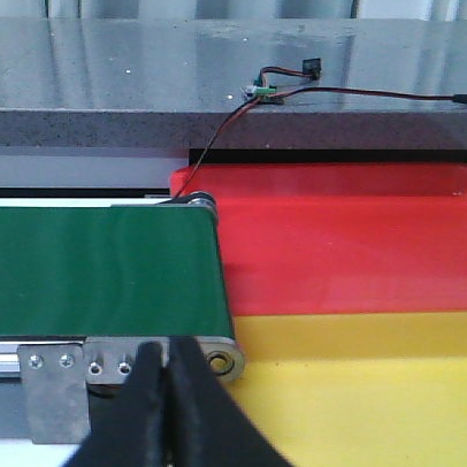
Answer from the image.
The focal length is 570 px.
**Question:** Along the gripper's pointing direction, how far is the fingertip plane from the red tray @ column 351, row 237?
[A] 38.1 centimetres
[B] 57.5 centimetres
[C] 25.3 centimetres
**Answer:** A

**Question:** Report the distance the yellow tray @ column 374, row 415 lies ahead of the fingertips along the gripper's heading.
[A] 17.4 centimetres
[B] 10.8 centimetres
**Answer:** A

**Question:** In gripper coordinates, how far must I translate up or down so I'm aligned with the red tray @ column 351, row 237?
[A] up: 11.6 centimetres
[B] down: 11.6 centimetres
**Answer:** B

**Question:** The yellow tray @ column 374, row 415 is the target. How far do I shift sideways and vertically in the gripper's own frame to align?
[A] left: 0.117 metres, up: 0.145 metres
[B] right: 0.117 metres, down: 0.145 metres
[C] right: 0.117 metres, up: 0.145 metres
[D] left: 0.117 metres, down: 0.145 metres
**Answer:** B

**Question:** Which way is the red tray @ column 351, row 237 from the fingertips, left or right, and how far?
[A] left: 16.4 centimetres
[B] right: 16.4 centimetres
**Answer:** B

